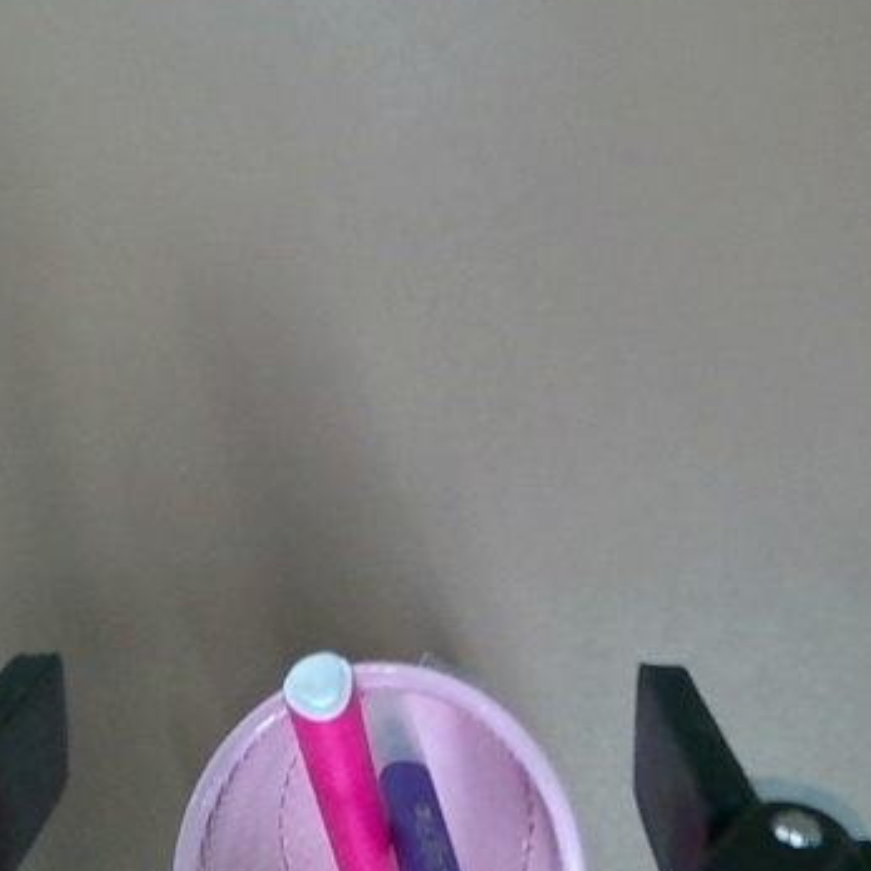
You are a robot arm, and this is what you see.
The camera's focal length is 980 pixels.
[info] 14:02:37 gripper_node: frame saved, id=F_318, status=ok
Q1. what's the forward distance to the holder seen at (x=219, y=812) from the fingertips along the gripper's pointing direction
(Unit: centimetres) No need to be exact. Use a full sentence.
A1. The axial distance from the jaws to the holder seen at (x=219, y=812) is 5 centimeters.

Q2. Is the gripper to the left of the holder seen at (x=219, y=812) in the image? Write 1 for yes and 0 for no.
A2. 0

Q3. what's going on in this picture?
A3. a light pink cup holding a bright pink pen and a purple one sits on a plain greyish-brown surface, with dark gripper fingers on either side.

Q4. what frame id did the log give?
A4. the log gives the frame id as F_318.

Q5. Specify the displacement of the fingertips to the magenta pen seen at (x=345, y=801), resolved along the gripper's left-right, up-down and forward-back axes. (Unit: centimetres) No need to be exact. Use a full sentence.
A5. The fingertips will meet the magenta pen seen at (x=345, y=801) after a gripper-frame move of 1 centimeter left, 4 centimeters down and 3 centimeters forward.

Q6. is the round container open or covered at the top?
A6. it's open at the top, with things sticking up inside it.

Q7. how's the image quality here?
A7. a bit soft and grainy, with dull lighting

